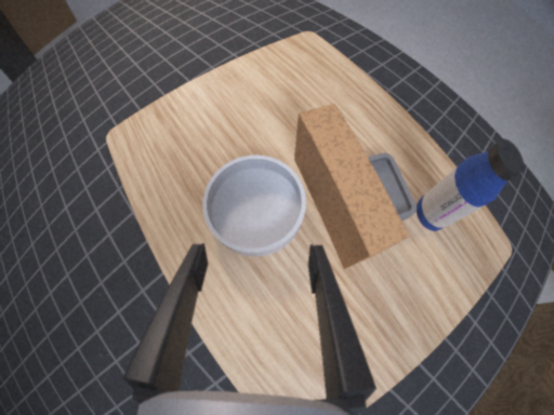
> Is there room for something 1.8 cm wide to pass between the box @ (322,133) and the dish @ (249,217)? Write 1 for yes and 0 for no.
0
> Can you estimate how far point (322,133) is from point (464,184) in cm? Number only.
12.7
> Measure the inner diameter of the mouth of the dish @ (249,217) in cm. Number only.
9.0
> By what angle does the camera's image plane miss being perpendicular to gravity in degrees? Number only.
19
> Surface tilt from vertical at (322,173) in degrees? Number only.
0
